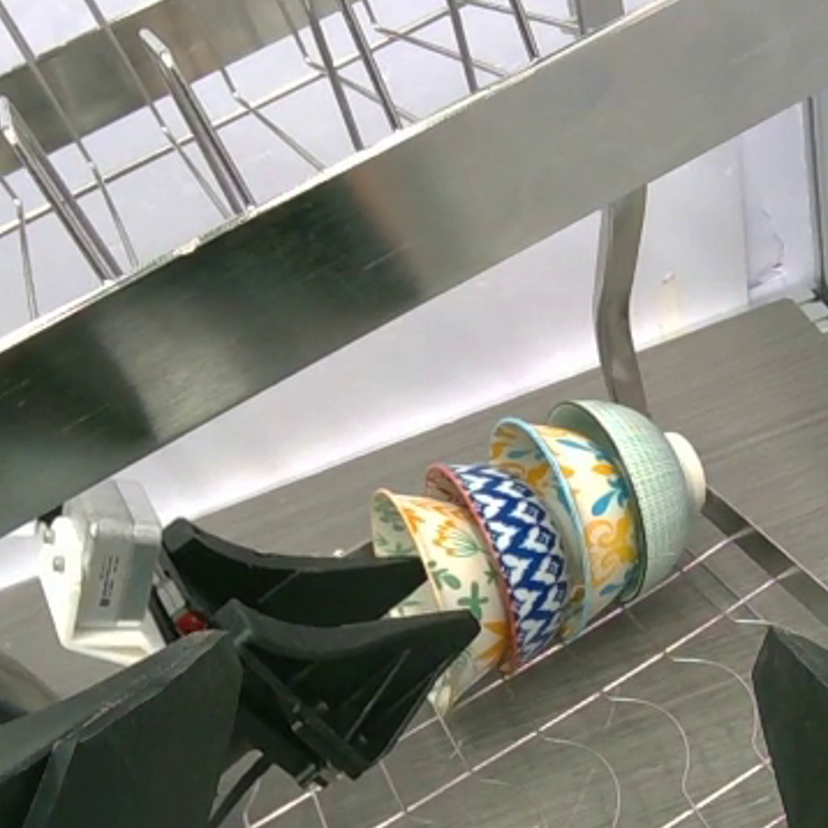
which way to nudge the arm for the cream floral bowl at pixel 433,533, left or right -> The answer is left.
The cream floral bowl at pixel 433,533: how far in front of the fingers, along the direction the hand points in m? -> 0.196 m more.
